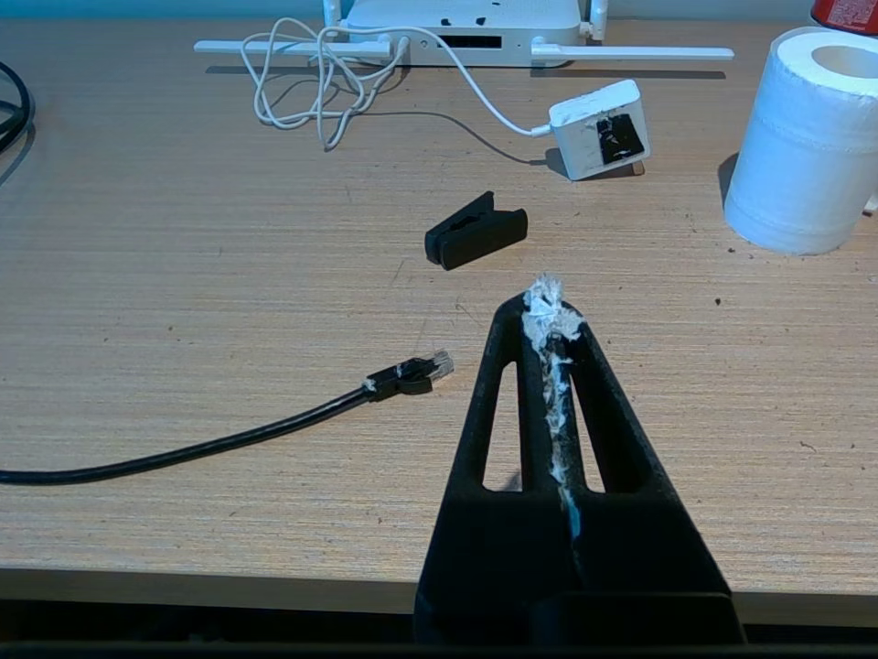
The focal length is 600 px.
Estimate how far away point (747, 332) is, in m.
0.321
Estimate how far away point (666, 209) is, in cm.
39.1
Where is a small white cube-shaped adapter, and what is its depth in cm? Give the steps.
Position in the image: (596, 120)
Edges: (558, 144), (644, 116)
Apparent size = √((644 − 558)² + (144 − 116)²) = 90 px
Actual size ≈ 5.8 cm
Distance from the camera = focal length × actual size / apparent size = 600 × 5.8 / 90 = 38.7 cm
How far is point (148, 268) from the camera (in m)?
0.364
